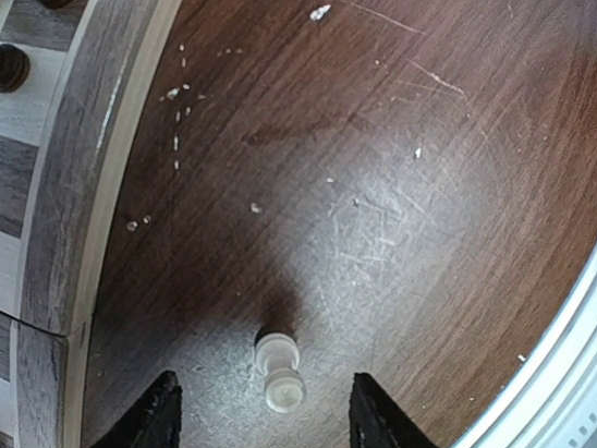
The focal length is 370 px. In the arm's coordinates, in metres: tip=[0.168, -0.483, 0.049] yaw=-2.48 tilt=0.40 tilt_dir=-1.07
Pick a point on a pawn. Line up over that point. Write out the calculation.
Pawn: at (2, 65)
Spot straight below the gripper: (263, 369)
Error right in the image ≈ -0.077 m
Error up in the image ≈ 0.093 m
Image right, in the arm's axes = (cos(yaw), sin(yaw)) = (cos(-2.48), sin(-2.48)) = (-0.789, -0.614)
Image up, in the arm's axes = (-sin(yaw), cos(yaw)) = (0.614, -0.789)
Move = error right · image right + error up · image up = -0.077 · (-0.789, -0.614) + 0.093 · (0.614, -0.789) = (0.118, -0.026) m
Target = tip + move = (0.168, -0.483) + (0.118, -0.026) = (0.286, -0.509) m
Length of the move = √(0.118² + (-0.026)²) = 0.121 m
Lined up to begin with (within 0.02 m)? 0.121 ≥ 0.02, so no
